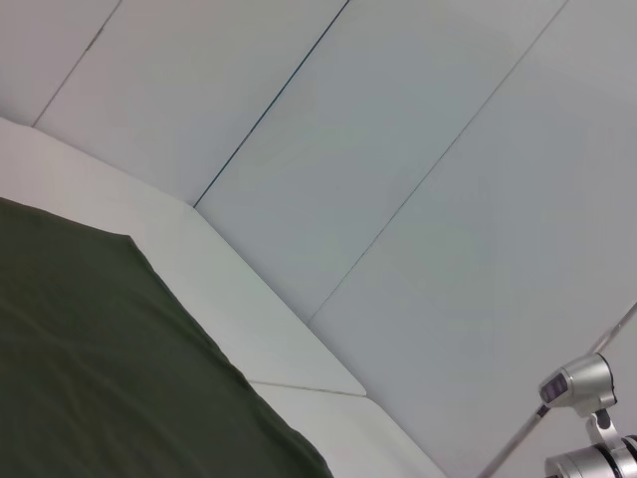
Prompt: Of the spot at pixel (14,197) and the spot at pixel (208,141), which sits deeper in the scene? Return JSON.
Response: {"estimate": "spot at pixel (208,141)"}

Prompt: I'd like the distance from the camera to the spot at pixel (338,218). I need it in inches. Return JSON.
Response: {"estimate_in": 43.9}

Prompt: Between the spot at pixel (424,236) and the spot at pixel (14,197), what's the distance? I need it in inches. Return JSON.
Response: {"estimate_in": 24.6}

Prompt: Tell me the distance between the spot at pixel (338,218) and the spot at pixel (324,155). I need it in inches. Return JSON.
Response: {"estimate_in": 5.2}

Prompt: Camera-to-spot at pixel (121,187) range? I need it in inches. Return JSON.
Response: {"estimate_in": 40.2}

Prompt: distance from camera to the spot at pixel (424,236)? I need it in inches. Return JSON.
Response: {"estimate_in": 40.4}

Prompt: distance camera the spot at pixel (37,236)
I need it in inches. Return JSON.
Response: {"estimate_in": 24.9}

